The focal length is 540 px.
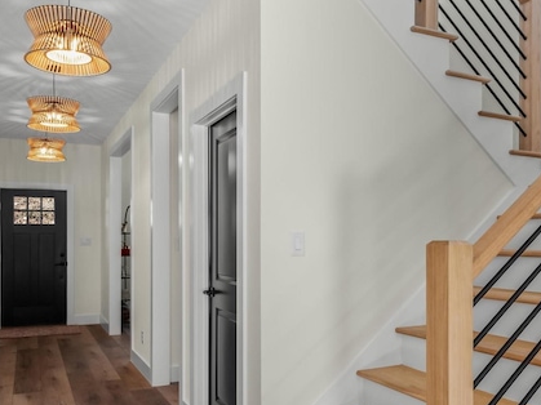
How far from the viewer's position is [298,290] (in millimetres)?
2585

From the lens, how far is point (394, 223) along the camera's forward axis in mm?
2834

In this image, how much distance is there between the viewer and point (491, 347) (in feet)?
7.76

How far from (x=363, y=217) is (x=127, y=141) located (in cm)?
396

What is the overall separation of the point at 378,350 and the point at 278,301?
2.09 ft

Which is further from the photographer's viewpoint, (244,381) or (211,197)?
(211,197)

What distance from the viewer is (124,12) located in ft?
11.2

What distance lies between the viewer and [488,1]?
421cm

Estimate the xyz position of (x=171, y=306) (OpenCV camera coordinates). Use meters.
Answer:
(-0.84, 0.88, 4.45)

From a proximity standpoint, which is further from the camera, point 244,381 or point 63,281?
point 63,281

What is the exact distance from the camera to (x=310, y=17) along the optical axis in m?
2.70

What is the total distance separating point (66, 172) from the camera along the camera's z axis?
7716 mm

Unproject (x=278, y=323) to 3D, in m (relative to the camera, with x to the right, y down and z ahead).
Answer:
(0.04, 0.58, 2.53)

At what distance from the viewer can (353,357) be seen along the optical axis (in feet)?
8.86

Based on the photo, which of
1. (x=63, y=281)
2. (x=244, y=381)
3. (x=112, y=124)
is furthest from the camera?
(x=63, y=281)

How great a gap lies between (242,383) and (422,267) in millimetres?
1139

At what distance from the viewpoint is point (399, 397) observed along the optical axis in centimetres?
242

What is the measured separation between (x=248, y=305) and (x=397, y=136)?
1181mm

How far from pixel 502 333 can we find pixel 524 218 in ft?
3.70

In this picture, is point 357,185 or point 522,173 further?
point 522,173

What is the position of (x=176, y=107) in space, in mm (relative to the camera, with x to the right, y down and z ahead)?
(-779, -778, 4419)

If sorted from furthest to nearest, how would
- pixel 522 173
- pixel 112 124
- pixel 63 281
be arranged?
pixel 63 281
pixel 112 124
pixel 522 173

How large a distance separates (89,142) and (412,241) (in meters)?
5.94
